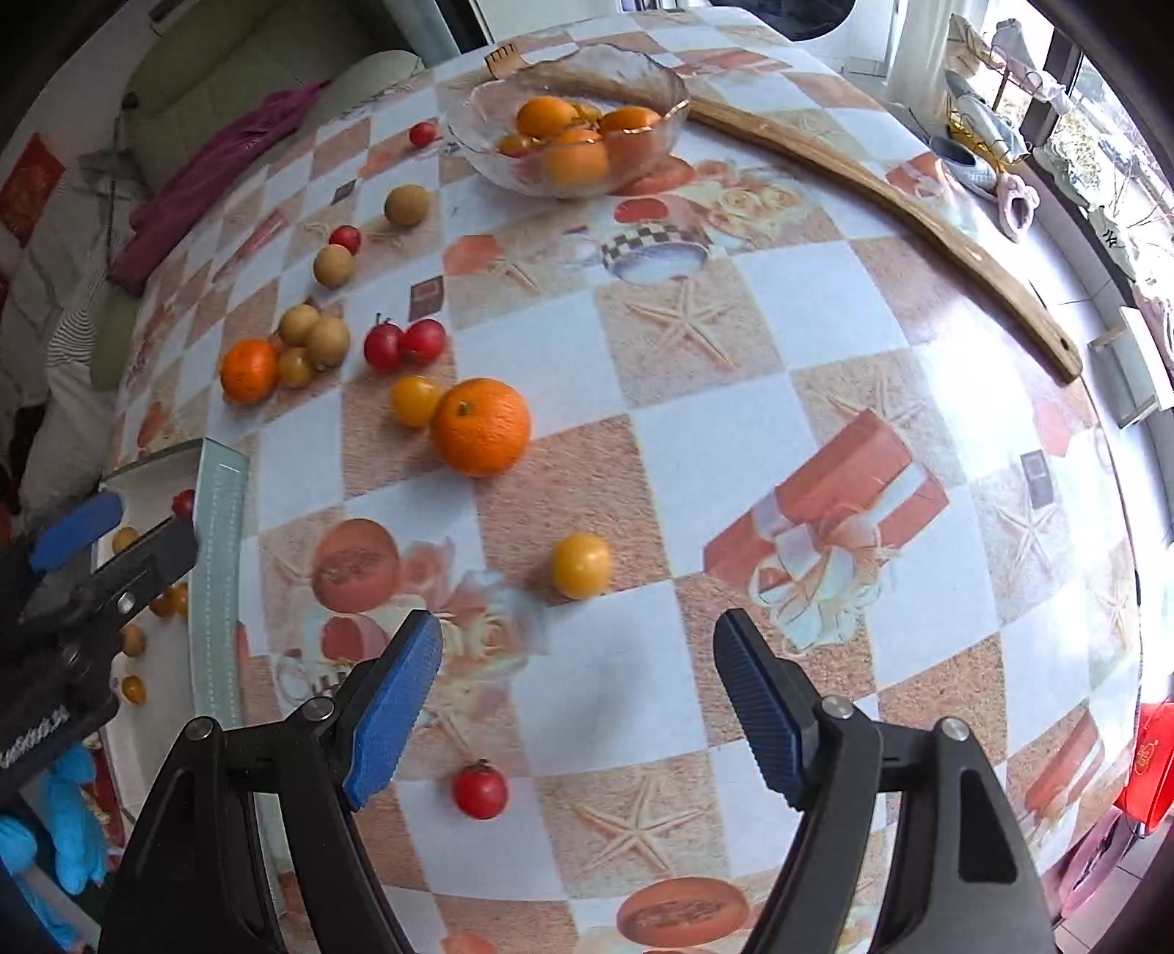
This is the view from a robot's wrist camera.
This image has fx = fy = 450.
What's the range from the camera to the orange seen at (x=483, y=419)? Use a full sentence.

The distance from the camera to the orange seen at (x=483, y=419) is 0.147 m.

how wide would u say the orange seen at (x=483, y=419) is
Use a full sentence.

The breadth of the orange seen at (x=483, y=419) is about 0.034 m.

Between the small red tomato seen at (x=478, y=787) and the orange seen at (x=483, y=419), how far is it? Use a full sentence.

Measured point to point, the orange seen at (x=483, y=419) and the small red tomato seen at (x=478, y=787) are 0.128 m apart.

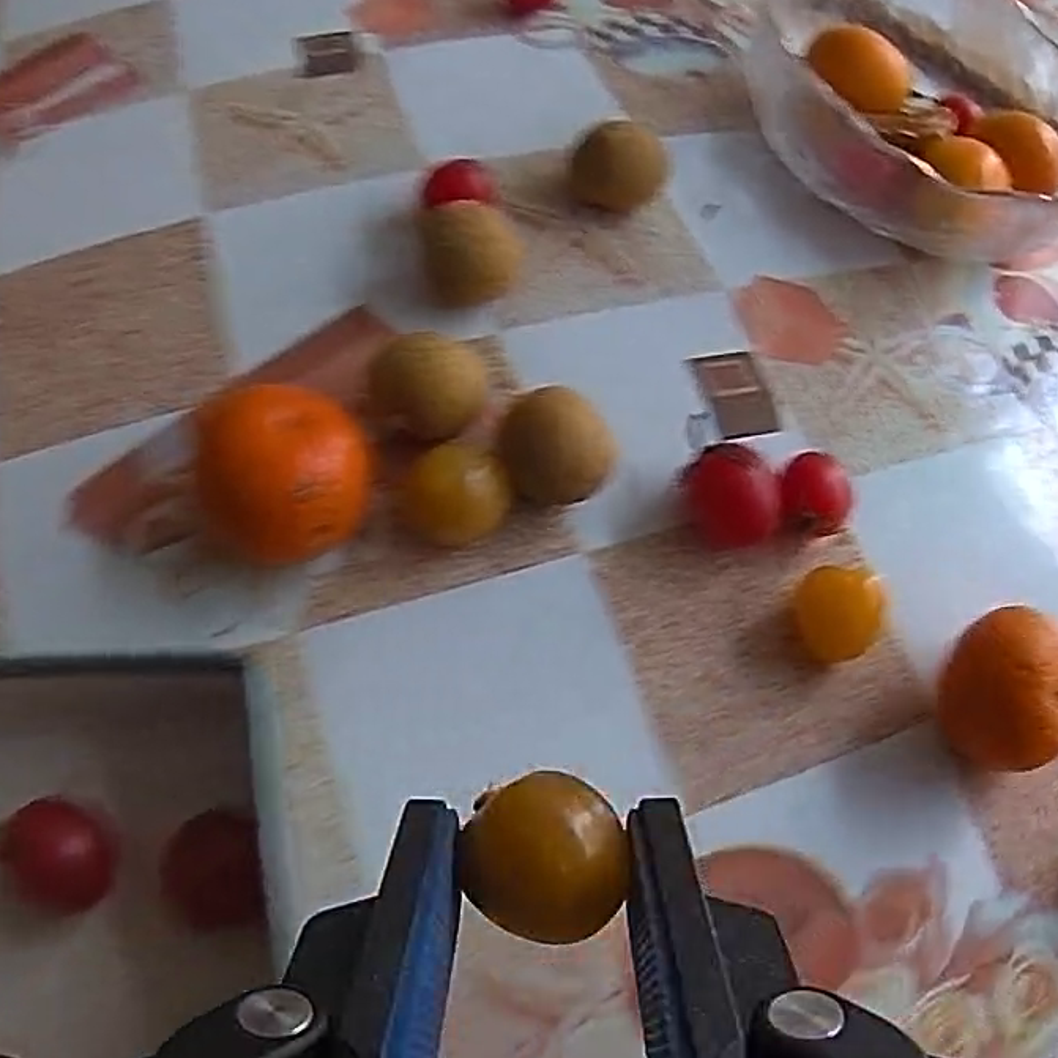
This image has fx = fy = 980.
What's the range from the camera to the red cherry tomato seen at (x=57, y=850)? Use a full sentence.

The distance from the camera to the red cherry tomato seen at (x=57, y=850) is 0.159 m.

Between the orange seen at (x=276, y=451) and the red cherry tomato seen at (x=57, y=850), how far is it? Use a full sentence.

Measured point to point, the red cherry tomato seen at (x=57, y=850) and the orange seen at (x=276, y=451) are 0.088 m apart.

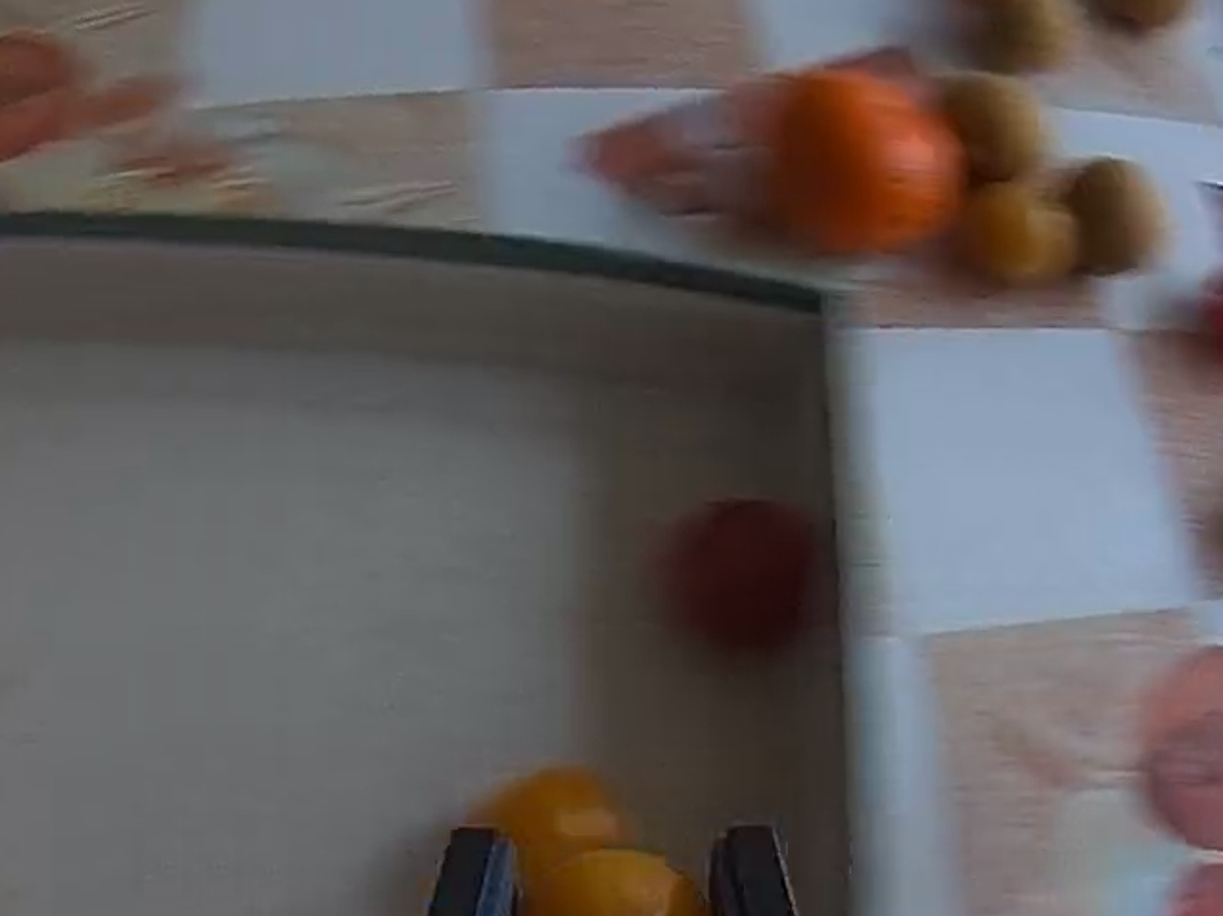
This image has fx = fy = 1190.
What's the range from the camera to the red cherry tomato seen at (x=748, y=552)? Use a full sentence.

The distance from the camera to the red cherry tomato seen at (x=748, y=552) is 0.191 m.

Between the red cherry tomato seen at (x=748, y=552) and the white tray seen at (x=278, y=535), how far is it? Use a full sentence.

Measured point to point, the white tray seen at (x=278, y=535) and the red cherry tomato seen at (x=748, y=552) are 0.079 m apart.

